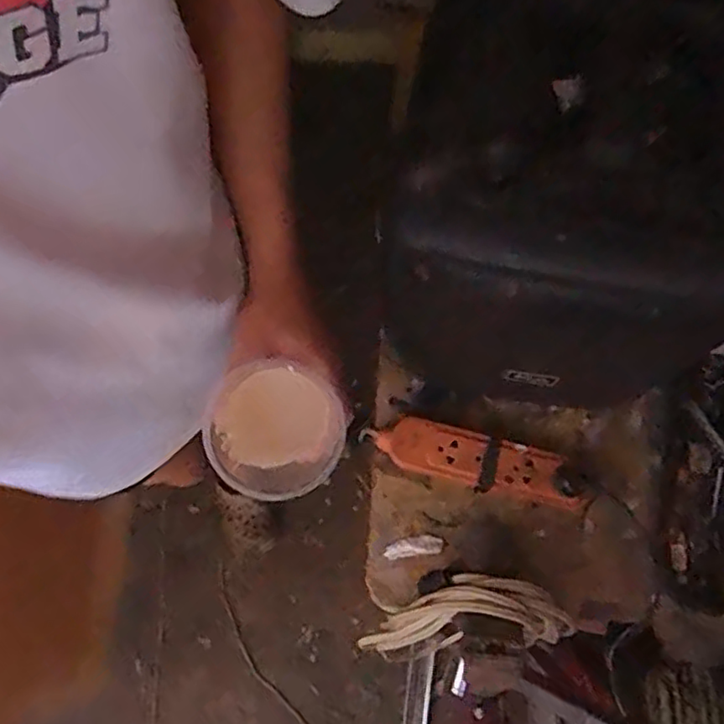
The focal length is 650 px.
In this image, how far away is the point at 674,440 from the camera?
25.90 inches

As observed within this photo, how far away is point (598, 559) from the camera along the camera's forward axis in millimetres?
637

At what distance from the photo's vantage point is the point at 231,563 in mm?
1299

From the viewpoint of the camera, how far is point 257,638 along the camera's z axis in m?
1.254

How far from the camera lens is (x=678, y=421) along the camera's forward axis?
66.1 cm

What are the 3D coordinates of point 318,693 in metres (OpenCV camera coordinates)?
(-0.083, 0.633, 1.228)

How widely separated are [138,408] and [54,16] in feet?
1.051

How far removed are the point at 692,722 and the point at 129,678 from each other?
101.0 centimetres

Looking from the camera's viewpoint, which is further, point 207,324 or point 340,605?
point 340,605

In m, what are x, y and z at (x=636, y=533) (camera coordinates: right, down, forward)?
(0.274, 0.172, 0.641)

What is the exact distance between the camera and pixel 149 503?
1312 millimetres

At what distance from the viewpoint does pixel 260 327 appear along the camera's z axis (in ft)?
1.639

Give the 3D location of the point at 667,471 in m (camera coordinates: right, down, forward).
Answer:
(0.311, 0.111, 0.652)

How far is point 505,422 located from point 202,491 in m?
0.824

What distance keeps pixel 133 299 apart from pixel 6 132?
13.8 centimetres

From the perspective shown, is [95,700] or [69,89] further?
[95,700]

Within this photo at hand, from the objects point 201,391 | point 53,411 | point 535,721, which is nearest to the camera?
point 53,411

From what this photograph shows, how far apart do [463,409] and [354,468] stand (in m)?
0.643

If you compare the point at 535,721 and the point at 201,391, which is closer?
the point at 201,391

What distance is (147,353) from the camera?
448 millimetres

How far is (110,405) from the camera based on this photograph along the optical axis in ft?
1.533

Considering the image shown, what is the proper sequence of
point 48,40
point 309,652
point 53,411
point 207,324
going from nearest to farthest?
1. point 48,40
2. point 53,411
3. point 207,324
4. point 309,652

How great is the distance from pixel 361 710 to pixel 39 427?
3.431ft
